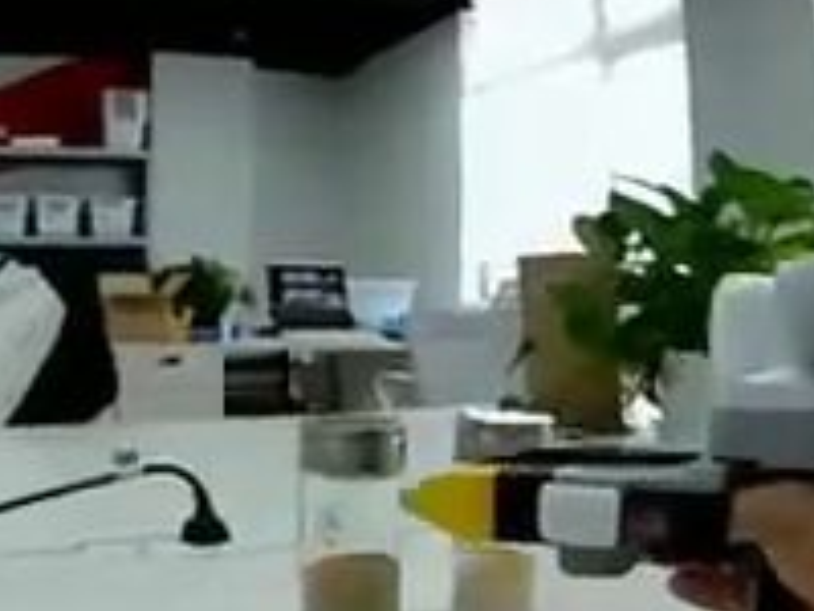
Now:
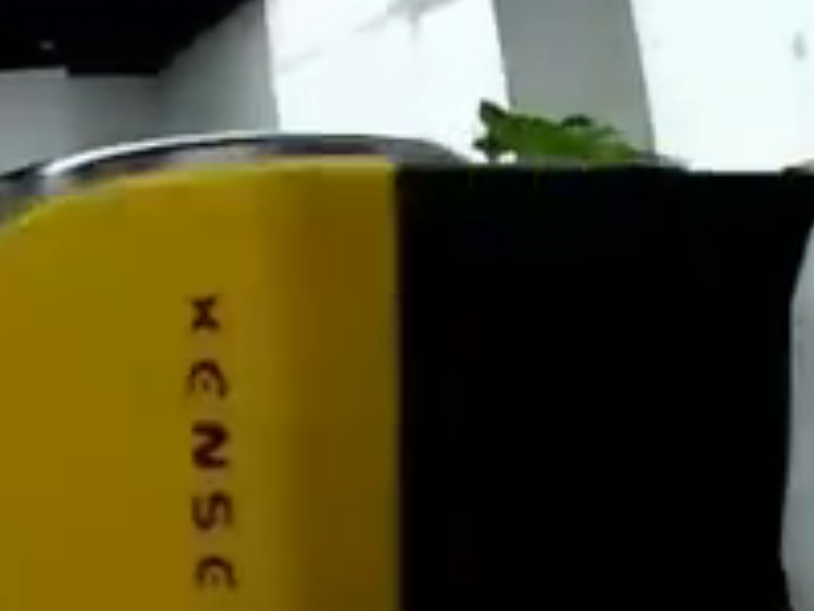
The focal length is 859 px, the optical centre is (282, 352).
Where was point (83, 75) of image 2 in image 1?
[270, 69]
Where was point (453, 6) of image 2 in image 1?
[648, 53]
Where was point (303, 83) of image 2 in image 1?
[490, 108]
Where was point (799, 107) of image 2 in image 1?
out of view
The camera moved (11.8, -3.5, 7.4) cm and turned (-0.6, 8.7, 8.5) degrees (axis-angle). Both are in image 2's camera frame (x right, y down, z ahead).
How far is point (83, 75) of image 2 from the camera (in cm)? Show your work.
In image 1: (270, 69)
Lens distortion: too large to triangulate
Depth: about 549.0 cm
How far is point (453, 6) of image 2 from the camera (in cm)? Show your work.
In image 1: (648, 53)
Lens distortion: too large to triangulate
Depth: about 324.1 cm
